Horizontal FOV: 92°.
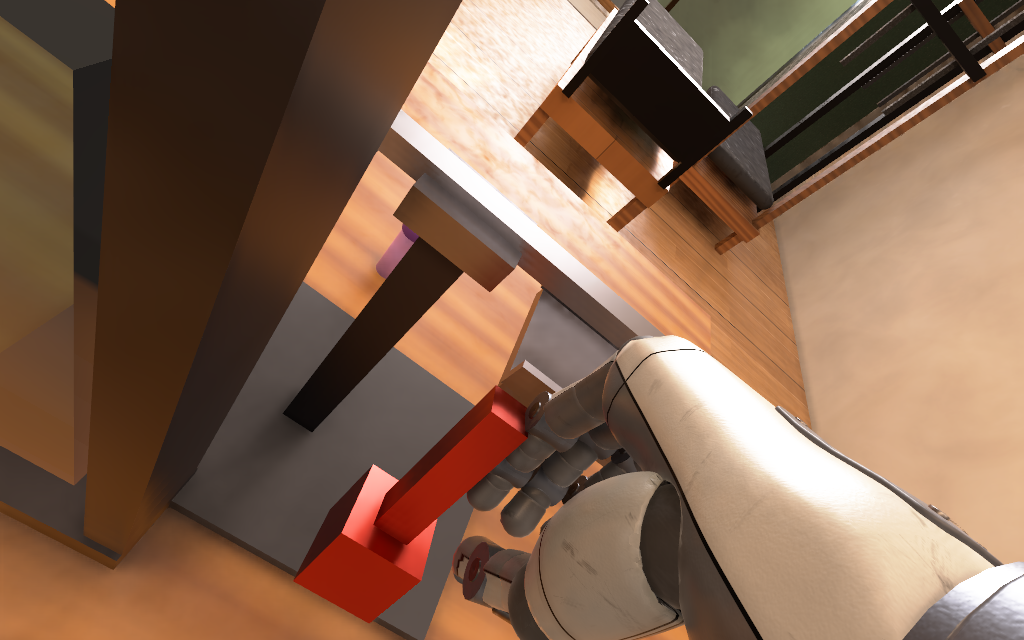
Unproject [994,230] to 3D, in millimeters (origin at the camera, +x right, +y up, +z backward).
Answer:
(2654, 492, -2734)

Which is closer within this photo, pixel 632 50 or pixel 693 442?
pixel 693 442

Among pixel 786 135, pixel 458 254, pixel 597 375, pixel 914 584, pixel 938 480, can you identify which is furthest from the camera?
pixel 786 135

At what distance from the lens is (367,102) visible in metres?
0.081

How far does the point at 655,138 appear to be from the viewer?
2.094 meters

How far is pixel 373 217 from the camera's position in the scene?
1.665 feet

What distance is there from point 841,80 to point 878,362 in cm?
274.3

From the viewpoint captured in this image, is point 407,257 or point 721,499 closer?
point 721,499

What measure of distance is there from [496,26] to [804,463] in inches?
136.17

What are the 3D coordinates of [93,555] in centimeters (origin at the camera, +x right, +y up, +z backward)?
(-21.6, -12.2, -25.7)

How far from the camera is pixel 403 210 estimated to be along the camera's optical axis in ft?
0.639

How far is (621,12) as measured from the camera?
8.173 ft

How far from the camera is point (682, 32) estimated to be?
3070 millimetres

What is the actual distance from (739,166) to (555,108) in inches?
60.31

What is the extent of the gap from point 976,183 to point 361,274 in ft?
13.150

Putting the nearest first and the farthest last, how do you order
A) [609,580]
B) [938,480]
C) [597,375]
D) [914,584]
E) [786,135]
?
[914,584]
[609,580]
[597,375]
[938,480]
[786,135]

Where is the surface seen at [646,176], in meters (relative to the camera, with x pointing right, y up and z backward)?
(0.587, 0.627, -2.171)

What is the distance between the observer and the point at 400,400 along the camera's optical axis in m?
0.406

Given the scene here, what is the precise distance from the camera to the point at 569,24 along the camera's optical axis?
388.8 cm

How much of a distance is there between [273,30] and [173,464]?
186mm

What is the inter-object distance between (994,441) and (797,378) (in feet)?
3.419

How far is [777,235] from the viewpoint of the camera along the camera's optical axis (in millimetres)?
4404
